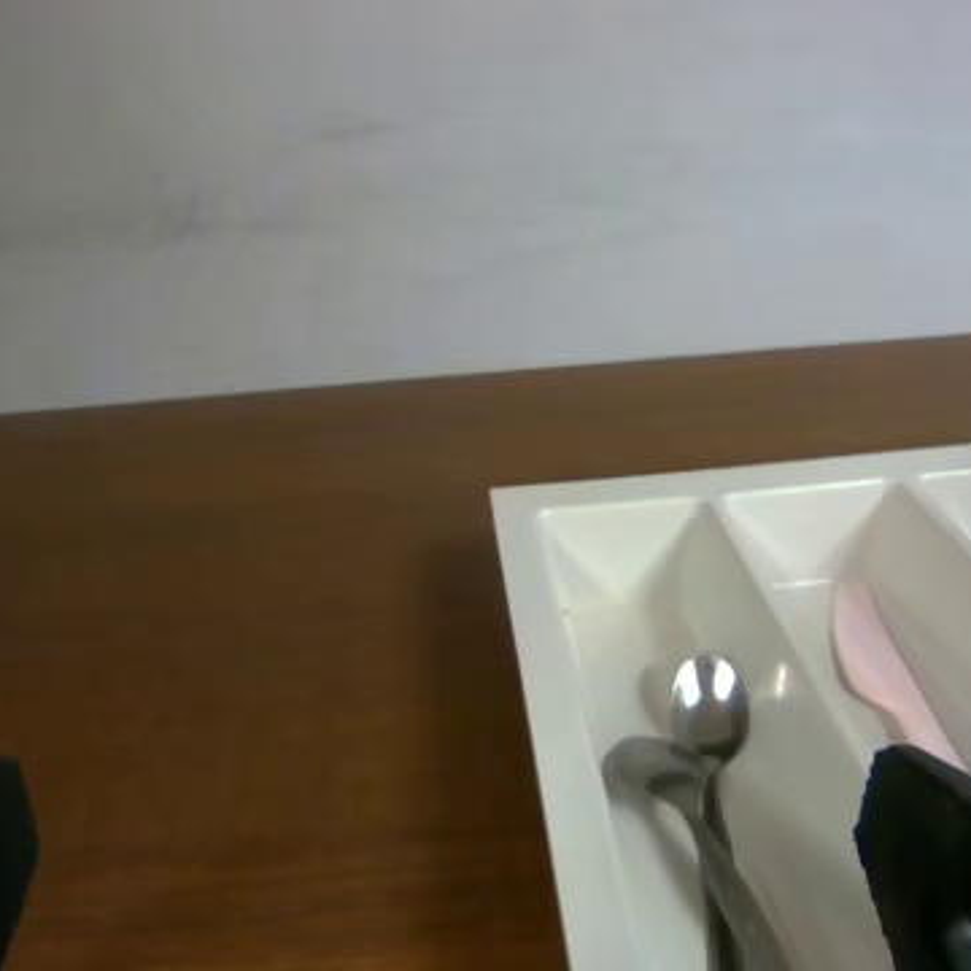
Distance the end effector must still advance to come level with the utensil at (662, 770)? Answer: 158 mm.
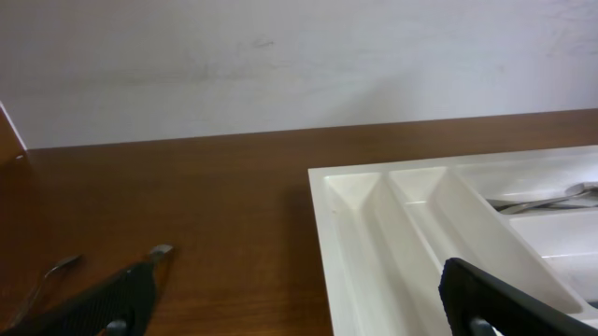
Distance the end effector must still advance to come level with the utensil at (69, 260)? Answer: 183 mm.
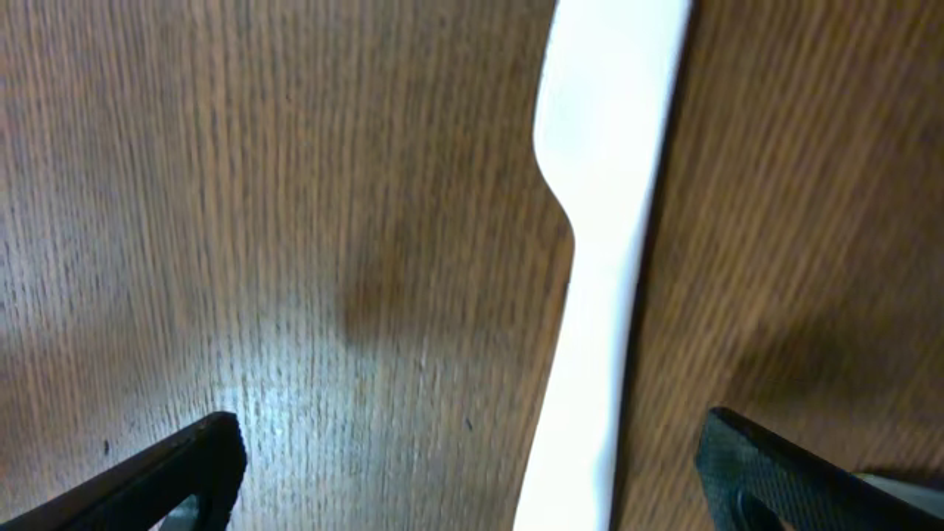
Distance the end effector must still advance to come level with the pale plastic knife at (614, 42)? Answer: 21 mm.
